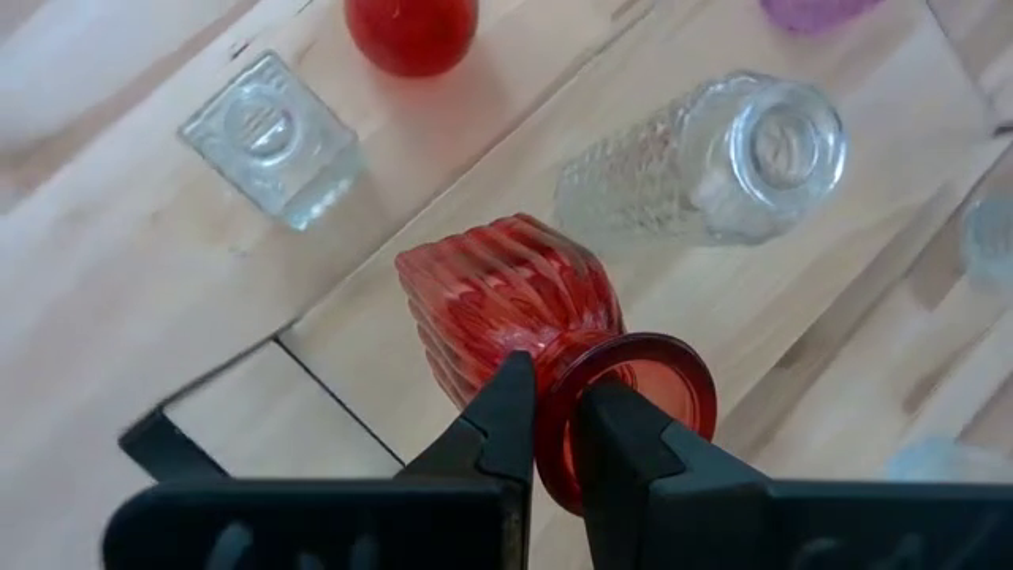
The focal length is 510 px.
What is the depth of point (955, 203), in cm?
37.6
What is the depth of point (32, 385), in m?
0.26
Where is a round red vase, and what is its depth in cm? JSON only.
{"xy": [413, 34], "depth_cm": 23.9}
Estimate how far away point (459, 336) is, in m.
0.13
